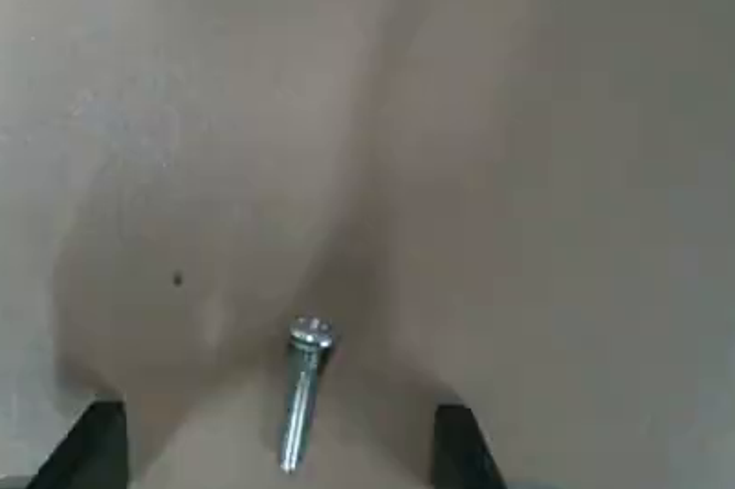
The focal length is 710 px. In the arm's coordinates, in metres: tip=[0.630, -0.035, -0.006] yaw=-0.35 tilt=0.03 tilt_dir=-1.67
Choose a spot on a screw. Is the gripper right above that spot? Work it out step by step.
Screw: pixel (303, 394)
Where the gripper would land: (282, 429)
Gap right in the image: about 0.006 m
Gap up in the image: about 0.011 m
Image right, in the arm's axes = (cos(yaw), sin(yaw)) = (cos(-0.35), sin(-0.35)) = (0.939, -0.343)
Image up, in the arm's axes = (-sin(yaw), cos(yaw)) = (0.343, 0.939)
Move = gap right * image right + gap up * image up = 0.006 * (0.939, -0.343) + 0.011 * (0.343, 0.939) = (0.009, 0.008) m
New position = tip + move = (0.630, -0.035) + (0.009, 0.008) = (0.639, -0.027) m
Length of the move = sqrt(0.009^2 + 0.008^2) = 0.012 m
Lined up (within 0.02 m)? 0.012 < 0.02, so yes
